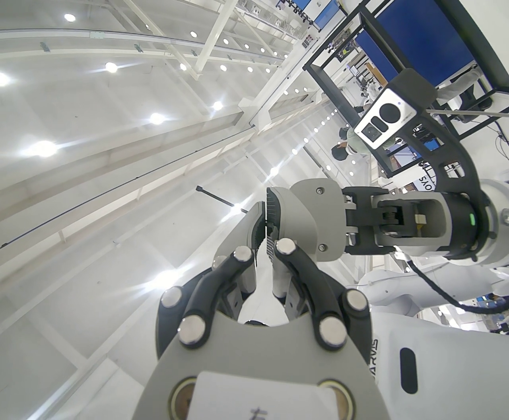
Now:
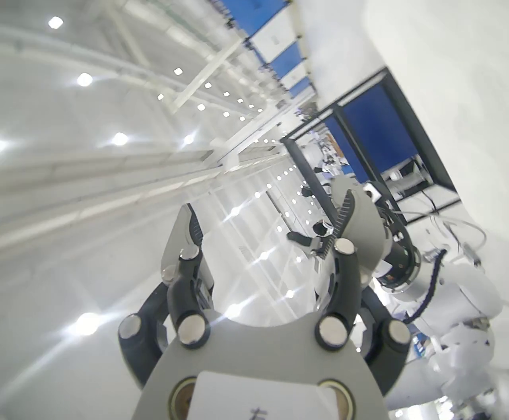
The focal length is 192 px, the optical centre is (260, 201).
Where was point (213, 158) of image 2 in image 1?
[244, 119]
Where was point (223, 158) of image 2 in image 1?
[254, 117]
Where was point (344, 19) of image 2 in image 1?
out of view
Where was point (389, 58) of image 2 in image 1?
out of view
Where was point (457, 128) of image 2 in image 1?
out of view
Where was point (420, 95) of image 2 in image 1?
out of view
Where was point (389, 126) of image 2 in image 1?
[437, 28]
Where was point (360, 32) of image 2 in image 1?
out of view
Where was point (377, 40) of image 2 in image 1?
out of view
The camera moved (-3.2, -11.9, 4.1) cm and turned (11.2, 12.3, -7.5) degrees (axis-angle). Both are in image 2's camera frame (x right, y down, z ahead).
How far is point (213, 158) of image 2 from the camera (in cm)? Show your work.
In image 1: (244, 119)
Lens distortion: small
Corrected for the turn = (244, 119) rotated by (-11.2, -12.3, 7.5) degrees = (212, 154)
Disparity in y = 154 − 158 = -4 px, too small to triangulate
Depth by eye ≈ 579.2 cm
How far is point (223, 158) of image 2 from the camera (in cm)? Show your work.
In image 1: (254, 117)
Lens distortion: small
Corrected for the turn = (254, 117) rotated by (-11.2, -12.3, 7.5) degrees = (222, 155)
Disparity in y = 155 − 158 = -3 px, too small to triangulate
Depth by eye ≈ 588.3 cm
